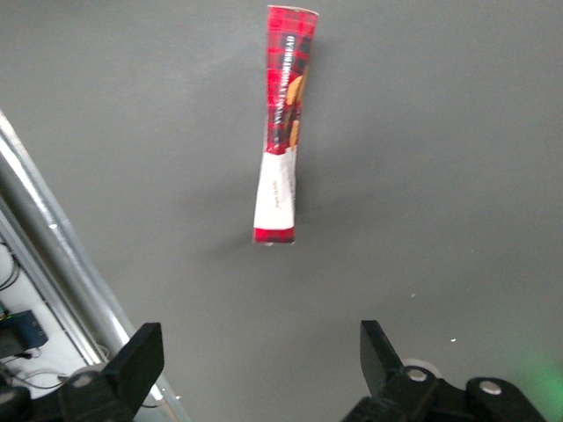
Depth of the surface at 438,114 from the viewer?
(A) 8.4 inches (B) 16.2 inches
=> (B)
camera to the box near 283,124 distance pls
(A) 6.5 inches (B) 39.8 inches (C) 11.9 inches (D) 21.7 inches
=> (C)
Between the surface at 466,110 and the box near 283,124, how far is it?
(A) 9.9 inches (B) 16.9 inches
=> (A)
Camera-to-surface at 67,123 range?
(A) 5.6 inches (B) 9.3 inches (C) 15.3 inches (D) 3.4 inches
=> (C)
Which is farther out, the surface at 376,363 or the surface at 373,16?
(A) the surface at 373,16 (B) the surface at 376,363
=> (A)
Is the surface at 466,110 less than 40 inches away from where the picture was taken?
(A) No (B) Yes
=> (B)
Is the surface at 335,272 out past 10 inches from the camera?
(A) No (B) Yes
=> (B)
For this image, determine the depth of the surface at 515,110.
(A) 16.3 inches (B) 92.7 inches (C) 29.1 inches (D) 52.0 inches
=> (A)
